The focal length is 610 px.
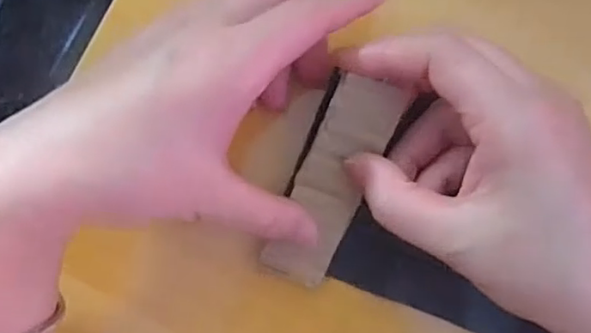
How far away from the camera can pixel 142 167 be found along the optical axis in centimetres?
19.1

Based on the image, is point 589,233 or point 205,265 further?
point 205,265

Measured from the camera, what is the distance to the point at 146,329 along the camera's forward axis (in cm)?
25.3

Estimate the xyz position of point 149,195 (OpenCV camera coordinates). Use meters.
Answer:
(-0.047, 0.009, 0.196)

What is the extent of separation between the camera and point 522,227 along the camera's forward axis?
19.6cm

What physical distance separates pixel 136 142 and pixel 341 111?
8.3cm

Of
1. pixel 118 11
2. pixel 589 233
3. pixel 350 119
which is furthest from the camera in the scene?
pixel 118 11

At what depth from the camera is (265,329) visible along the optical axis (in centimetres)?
25.3

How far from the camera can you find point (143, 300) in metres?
0.25

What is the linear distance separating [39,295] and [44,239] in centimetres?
2.2

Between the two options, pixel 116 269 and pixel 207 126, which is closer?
pixel 207 126

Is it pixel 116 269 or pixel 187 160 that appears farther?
pixel 116 269

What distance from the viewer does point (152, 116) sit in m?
0.19

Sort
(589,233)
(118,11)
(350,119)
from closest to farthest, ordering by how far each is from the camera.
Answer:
(589,233), (350,119), (118,11)

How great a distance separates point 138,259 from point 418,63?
0.14 meters

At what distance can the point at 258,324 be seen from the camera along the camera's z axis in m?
0.25

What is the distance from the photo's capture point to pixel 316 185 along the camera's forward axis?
241 millimetres

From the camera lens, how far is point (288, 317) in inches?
9.96

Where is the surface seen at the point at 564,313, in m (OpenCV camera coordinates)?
(0.089, 0.049, 0.200)

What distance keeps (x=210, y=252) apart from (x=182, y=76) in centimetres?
8.5

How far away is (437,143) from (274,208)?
71mm

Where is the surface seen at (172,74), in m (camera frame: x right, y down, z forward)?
(-0.040, -0.030, 0.195)
